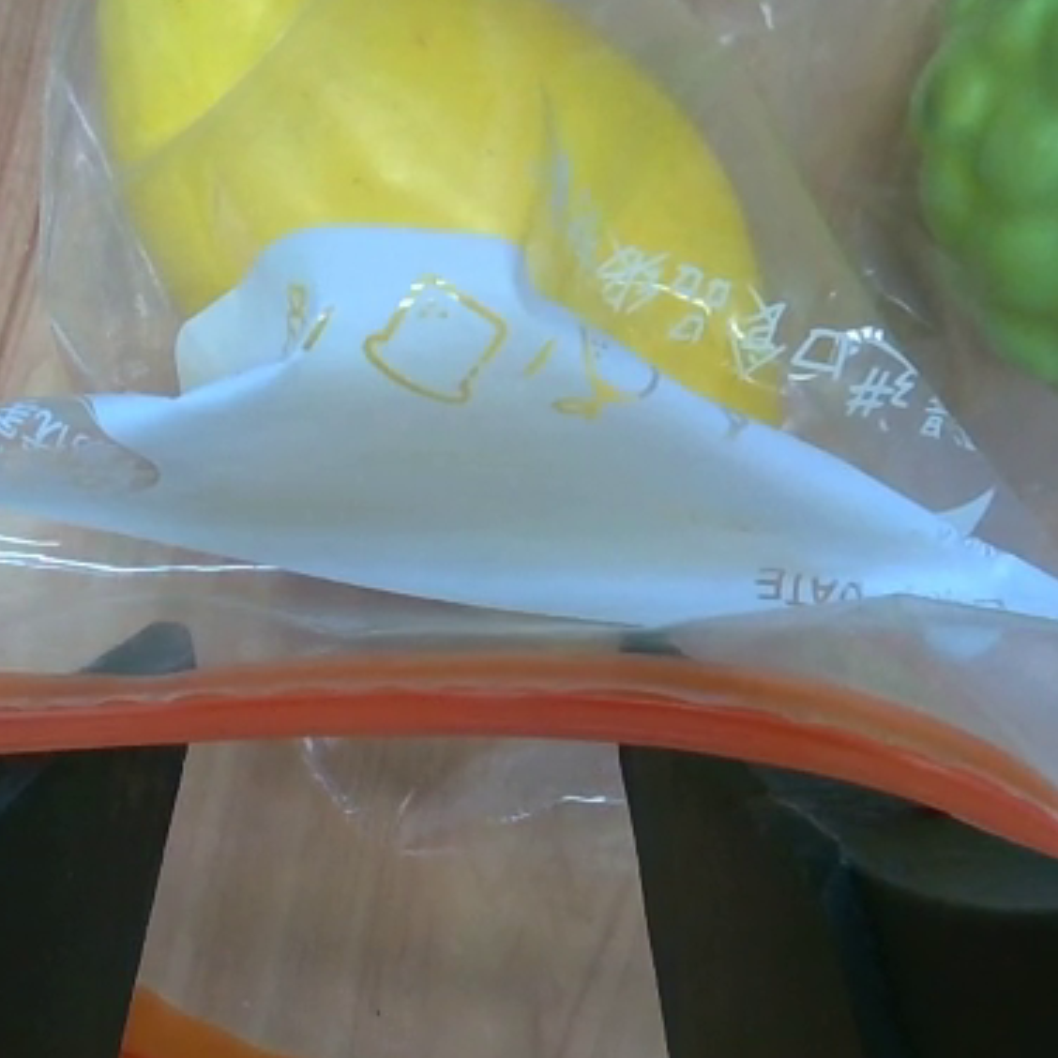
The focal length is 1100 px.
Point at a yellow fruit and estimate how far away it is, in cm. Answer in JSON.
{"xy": [327, 57], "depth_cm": 11.8}
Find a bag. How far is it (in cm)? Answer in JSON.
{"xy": [564, 386], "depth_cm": 10.8}
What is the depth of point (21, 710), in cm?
9.7
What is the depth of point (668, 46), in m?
0.175
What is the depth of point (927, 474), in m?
0.123
